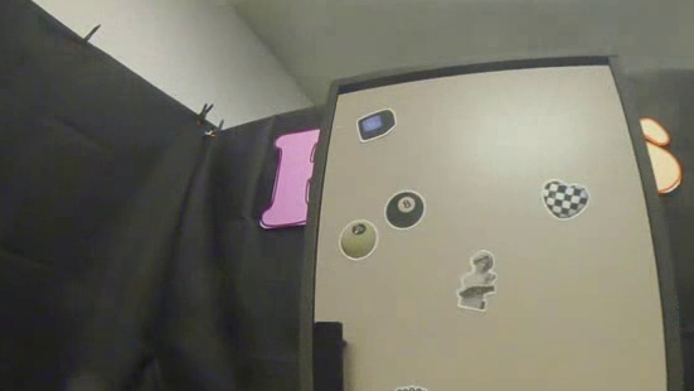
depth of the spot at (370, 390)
33.9 cm
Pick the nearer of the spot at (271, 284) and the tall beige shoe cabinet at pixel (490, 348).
the tall beige shoe cabinet at pixel (490, 348)
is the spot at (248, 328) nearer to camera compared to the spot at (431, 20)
yep
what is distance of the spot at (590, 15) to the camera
156.4 cm
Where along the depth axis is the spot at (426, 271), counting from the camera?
36.8 cm
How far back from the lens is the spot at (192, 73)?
164.9 cm
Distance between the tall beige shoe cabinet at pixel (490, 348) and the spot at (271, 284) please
68.0 cm
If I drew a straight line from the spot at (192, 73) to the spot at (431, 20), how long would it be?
114.9 cm
